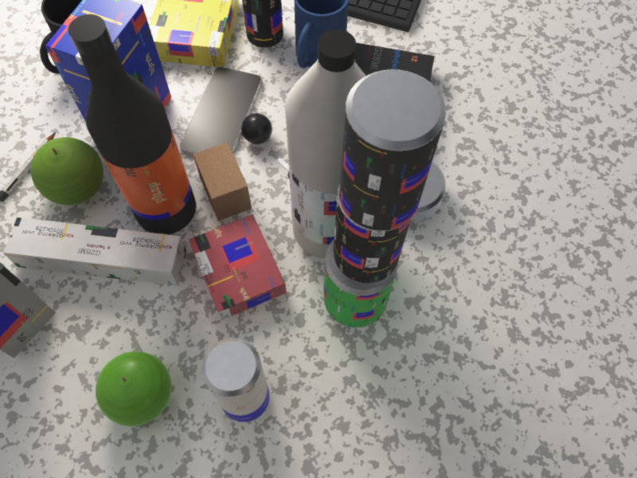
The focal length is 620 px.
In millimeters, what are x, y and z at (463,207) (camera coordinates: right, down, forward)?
(182, -39, 779)

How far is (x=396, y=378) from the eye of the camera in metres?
0.68

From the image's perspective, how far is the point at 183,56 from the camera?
0.86 meters

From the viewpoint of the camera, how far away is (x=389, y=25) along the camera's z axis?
904 millimetres

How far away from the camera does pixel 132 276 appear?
71.7 cm

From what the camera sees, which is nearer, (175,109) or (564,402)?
(564,402)

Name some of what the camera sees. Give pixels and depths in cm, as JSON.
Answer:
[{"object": "mug", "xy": [316, 25], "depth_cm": 80.3}, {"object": "ball", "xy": [256, 128], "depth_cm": 78.5}, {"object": "phone", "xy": [221, 110], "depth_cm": 83.2}, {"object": "can", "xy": [236, 378], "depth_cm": 54.7}]

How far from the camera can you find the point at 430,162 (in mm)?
436

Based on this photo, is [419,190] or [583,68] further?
[583,68]

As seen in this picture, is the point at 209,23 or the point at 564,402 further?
the point at 209,23

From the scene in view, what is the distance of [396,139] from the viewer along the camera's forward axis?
0.40 m

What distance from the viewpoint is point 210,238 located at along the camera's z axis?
72.5 centimetres

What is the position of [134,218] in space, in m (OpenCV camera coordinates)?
(-0.228, -0.025, 0.768)

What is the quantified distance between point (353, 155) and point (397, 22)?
1.783 feet

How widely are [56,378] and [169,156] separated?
0.27 m

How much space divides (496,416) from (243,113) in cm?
48.9

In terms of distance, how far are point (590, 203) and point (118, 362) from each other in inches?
23.24

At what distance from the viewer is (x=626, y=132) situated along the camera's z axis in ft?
2.73
